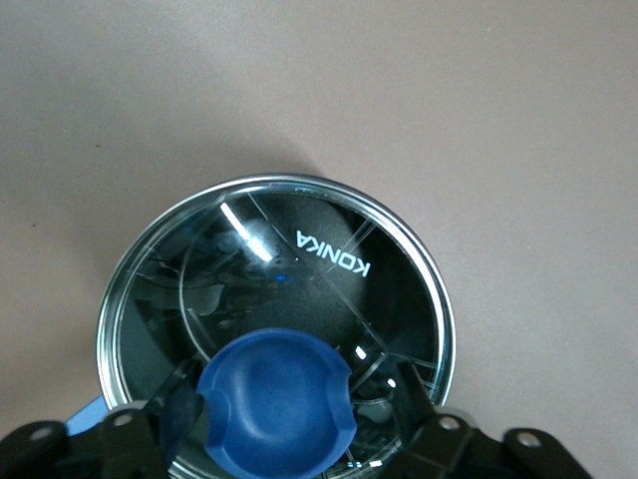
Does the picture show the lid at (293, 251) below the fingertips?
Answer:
No.
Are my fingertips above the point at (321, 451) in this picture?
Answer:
Yes.
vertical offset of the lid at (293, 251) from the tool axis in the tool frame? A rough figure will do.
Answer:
5 centimeters up.
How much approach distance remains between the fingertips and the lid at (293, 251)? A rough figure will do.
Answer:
Approximately 6 centimeters.
